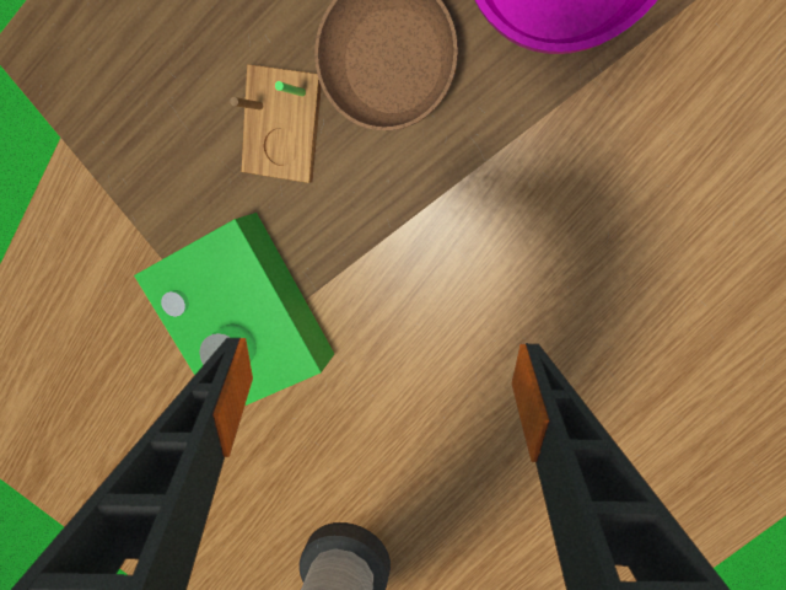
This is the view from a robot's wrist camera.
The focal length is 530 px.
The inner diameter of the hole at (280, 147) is 2.9 centimeters.
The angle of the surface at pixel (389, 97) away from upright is 90°.
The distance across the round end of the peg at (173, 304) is 2.1 centimeters.
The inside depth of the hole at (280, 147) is 0.4 centimeters.
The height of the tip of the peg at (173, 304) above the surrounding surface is 0.6 centimeters.
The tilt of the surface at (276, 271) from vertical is 0°.
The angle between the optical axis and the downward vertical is 19°.
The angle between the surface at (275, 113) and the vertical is 90°.
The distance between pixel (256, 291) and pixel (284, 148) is 11.8 centimeters.
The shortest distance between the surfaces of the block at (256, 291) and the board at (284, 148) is 3.3 centimeters.
